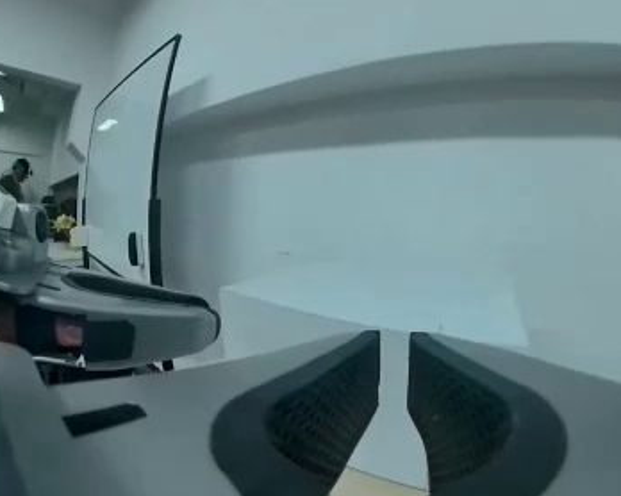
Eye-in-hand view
Tell me how far into the scene point 225,177 sits, measured from the camera. Use centimetres.
Answer:
112.2 centimeters
depth of point 525,18
Use centimetres.
Answer:
29.3 centimeters
How far do you reckon point 525,18 is from point 400,347? Use centimetres.
Answer:
63.9 centimeters
depth from camera for point 527,52
Use centimetres.
Answer:
32.9 centimeters
Tell me the distance between the camera and point 502,239. Use centimetres.
Answer:
52.4 centimeters
Does the camera see point 480,173 from a shorter distance than point 400,347?
Answer:
No
Could you estimate how far point 509,198 is from the camera? Use centimetres.
Answer:
50.2 centimeters
